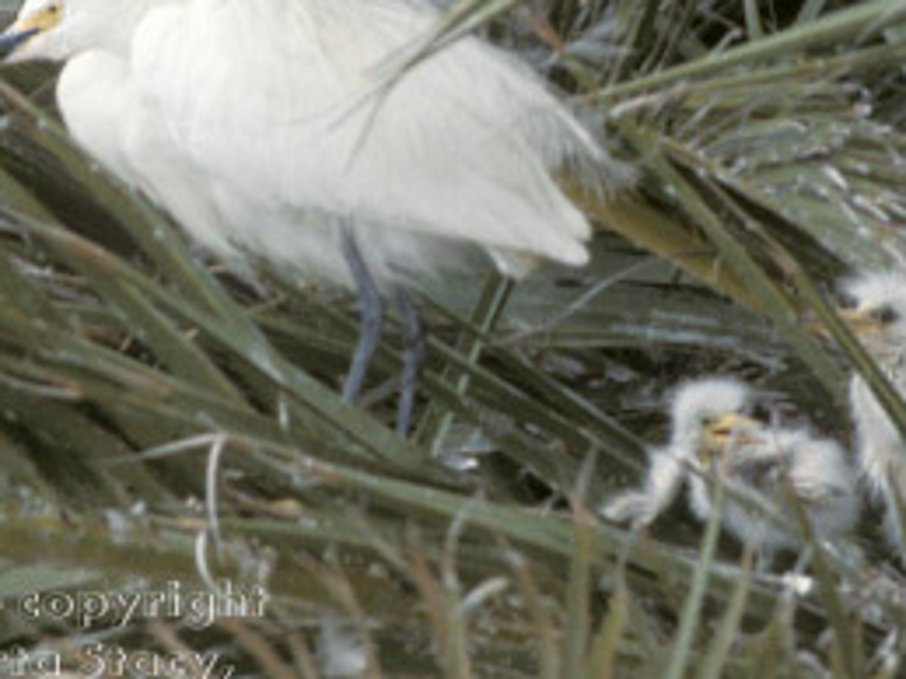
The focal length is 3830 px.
The vector from pixel x=271, y=204 to the snowy egret located at x=306, y=113 has a length of 0.07 metres.
The distance from the camera to pixel x=271, y=204 is 1.94 metres.
The camera's distance to the snowy egret located at x=306, y=113 comes out to 1.89 metres.
Pixel x=323, y=110 is at a depth of 1.89 metres.
From the viewpoint of this photo, the fluffy white chick located at x=746, y=470 is 2.03 metres away.
